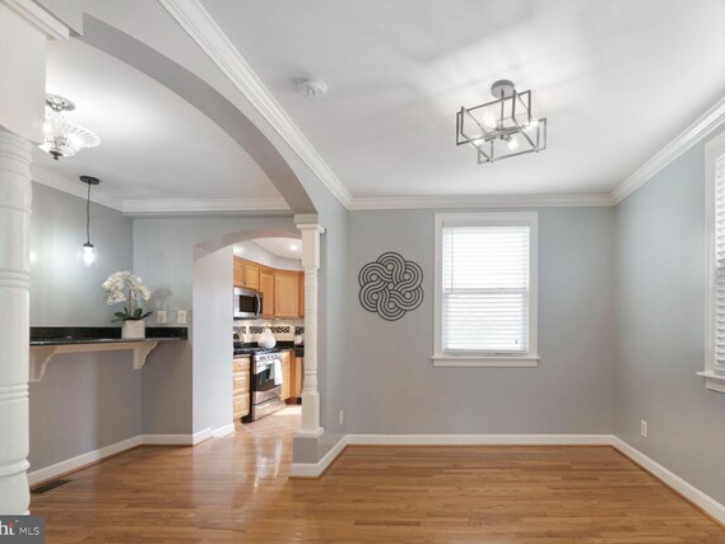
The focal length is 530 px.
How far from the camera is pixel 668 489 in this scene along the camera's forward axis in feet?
12.5

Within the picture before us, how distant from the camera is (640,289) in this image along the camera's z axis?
178 inches

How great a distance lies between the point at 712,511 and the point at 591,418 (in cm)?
191

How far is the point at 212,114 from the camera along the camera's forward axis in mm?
2682

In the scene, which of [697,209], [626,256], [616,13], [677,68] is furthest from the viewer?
[626,256]

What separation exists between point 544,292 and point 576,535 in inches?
104

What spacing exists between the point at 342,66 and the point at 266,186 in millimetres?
2387

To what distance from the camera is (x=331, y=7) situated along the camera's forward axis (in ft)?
7.04

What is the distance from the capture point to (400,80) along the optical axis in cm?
277

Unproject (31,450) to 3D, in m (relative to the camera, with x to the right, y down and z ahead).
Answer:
(-2.54, 1.37, 4.10)

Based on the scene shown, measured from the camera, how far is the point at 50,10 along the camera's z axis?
1.42m

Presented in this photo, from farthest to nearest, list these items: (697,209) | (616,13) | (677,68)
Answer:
(697,209) > (677,68) > (616,13)

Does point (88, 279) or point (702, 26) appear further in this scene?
point (88, 279)

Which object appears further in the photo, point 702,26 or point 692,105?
point 692,105

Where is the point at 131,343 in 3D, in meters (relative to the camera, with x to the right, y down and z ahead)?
(-2.03, 0.63, 4.72)

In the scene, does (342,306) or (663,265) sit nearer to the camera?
(663,265)

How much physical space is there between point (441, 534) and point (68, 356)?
342 centimetres

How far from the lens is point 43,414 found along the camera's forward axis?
4.30m

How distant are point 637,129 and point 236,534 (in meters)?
3.54

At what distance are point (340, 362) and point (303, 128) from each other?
7.90 feet

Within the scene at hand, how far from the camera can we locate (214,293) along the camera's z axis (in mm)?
5904

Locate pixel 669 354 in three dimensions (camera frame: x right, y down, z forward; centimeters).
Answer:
(226, 61, 392)

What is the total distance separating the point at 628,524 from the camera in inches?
127
